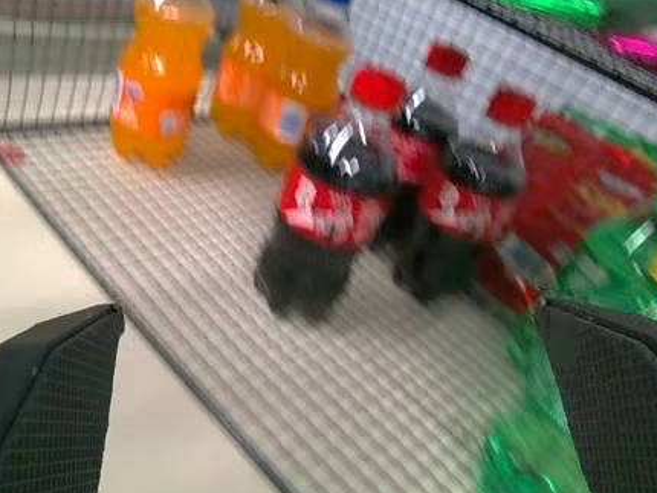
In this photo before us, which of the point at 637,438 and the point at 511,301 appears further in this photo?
the point at 511,301

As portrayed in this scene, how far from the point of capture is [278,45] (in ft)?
1.649

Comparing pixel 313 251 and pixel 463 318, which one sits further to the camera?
pixel 463 318

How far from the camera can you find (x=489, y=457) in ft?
1.069

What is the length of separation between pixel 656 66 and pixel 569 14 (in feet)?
0.121

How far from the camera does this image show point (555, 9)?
0.245 meters

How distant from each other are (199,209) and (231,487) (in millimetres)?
230

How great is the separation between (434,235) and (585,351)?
344 mm

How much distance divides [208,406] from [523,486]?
16.9cm

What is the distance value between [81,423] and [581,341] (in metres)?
0.073

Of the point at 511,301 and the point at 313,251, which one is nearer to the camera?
the point at 313,251

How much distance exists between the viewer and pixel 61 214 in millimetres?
387

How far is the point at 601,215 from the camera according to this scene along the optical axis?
50.2cm

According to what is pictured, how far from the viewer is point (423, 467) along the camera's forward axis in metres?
0.328

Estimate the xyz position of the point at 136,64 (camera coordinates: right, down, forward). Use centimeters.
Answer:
(-13.6, -12.9, 42.8)

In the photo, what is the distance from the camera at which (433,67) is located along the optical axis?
444mm

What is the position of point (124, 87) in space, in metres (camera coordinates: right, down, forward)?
(-0.148, -0.116, 0.437)

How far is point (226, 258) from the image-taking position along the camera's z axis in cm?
41.2

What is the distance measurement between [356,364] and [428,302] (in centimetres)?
10.9

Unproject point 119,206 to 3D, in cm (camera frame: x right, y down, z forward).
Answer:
(-14.6, -2.8, 41.7)

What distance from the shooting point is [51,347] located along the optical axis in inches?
2.87

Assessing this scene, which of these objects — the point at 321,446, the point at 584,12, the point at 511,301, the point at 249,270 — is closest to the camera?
the point at 584,12

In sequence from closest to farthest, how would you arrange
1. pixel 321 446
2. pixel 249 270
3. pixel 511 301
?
pixel 321 446 → pixel 249 270 → pixel 511 301
